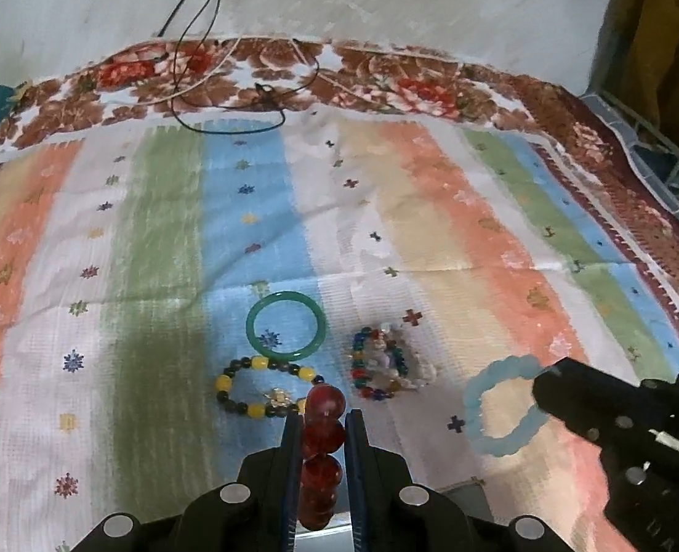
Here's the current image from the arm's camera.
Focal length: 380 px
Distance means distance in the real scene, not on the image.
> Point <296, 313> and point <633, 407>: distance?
Around 29.3 cm.
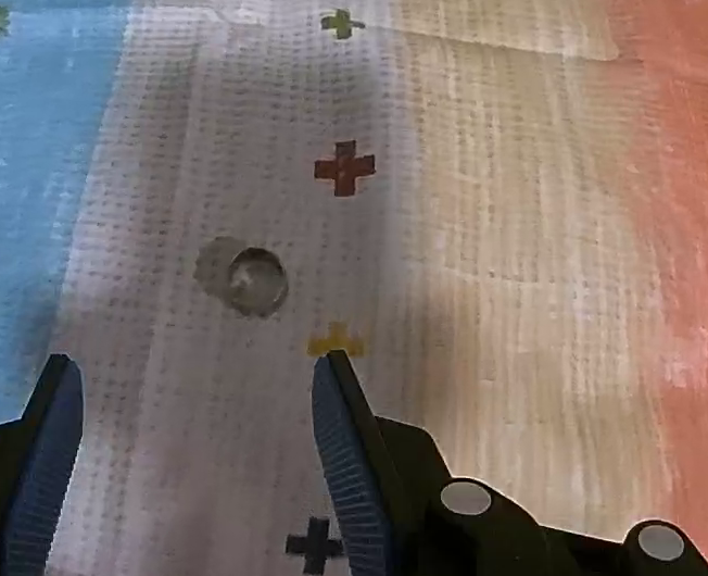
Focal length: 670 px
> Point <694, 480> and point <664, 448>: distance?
Around 1.7 cm.
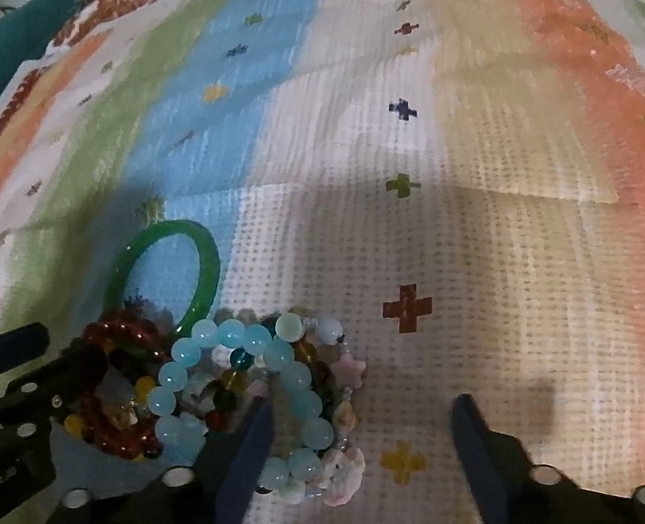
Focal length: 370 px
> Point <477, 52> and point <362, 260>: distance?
Around 18.9 cm.
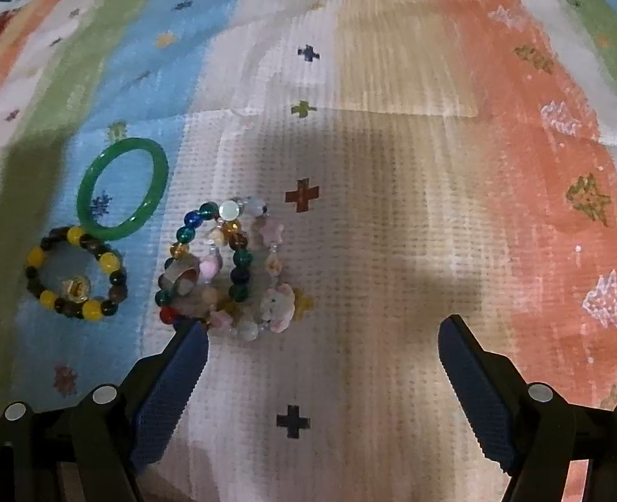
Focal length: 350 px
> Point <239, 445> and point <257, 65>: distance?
Around 23.9 cm.
